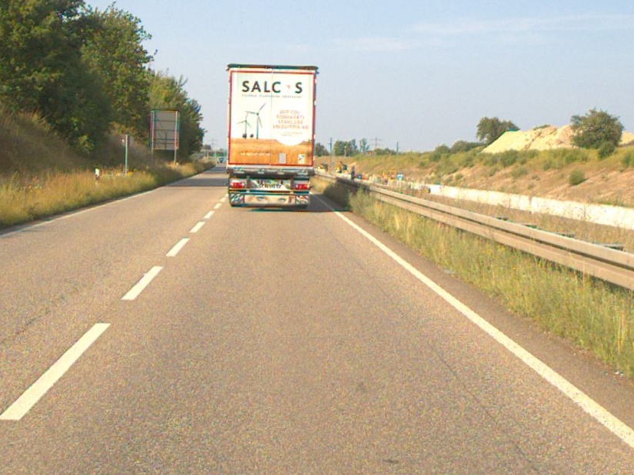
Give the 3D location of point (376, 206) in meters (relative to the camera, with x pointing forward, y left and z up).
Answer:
(32.18, -1.53, 0.79)

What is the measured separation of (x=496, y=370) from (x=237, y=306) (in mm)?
4373

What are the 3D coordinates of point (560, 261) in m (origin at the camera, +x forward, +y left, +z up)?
(13.28, -2.60, -0.24)

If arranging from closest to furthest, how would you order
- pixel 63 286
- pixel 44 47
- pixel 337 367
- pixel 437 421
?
1. pixel 437 421
2. pixel 337 367
3. pixel 63 286
4. pixel 44 47

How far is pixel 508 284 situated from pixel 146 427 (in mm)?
7292

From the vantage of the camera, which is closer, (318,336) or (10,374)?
(10,374)

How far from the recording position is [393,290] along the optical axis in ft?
49.6

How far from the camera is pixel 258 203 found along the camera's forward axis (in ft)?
115

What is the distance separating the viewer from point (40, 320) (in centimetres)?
1191

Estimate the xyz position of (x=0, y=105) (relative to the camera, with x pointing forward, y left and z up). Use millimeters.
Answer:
(60354, 15598, 6217)

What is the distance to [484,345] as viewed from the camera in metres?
10.8

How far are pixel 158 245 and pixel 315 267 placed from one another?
4995 millimetres

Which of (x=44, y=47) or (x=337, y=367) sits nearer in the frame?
(x=337, y=367)

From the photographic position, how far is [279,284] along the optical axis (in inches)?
612

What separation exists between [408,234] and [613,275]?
1262 cm

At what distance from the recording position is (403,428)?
24.2 feet

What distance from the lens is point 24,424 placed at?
726 cm

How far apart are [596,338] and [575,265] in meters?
1.06

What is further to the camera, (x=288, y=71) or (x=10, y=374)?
(x=288, y=71)

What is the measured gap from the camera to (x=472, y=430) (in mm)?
7359

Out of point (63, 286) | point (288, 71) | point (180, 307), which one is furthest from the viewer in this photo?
point (288, 71)

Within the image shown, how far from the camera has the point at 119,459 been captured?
643 cm

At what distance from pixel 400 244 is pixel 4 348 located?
13996 mm
